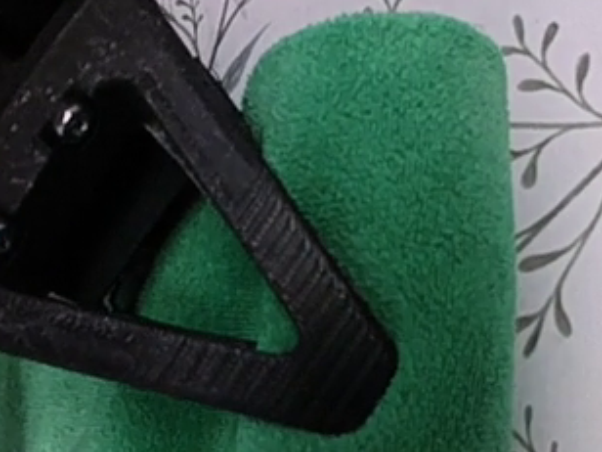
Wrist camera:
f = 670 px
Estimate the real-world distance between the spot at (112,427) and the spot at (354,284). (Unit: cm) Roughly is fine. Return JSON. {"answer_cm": 6}
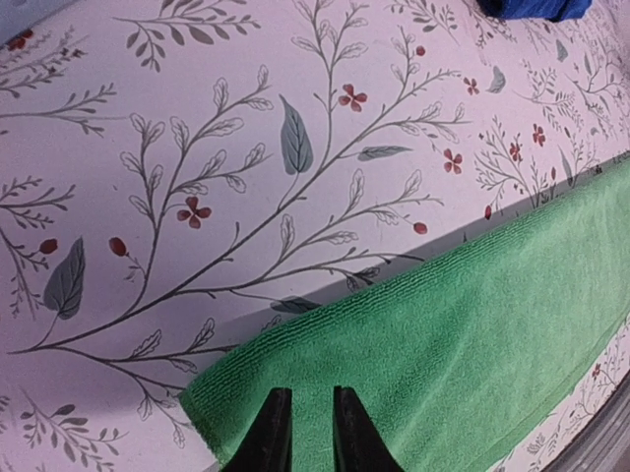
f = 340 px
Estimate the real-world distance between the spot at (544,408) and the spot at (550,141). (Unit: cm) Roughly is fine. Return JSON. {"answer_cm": 20}
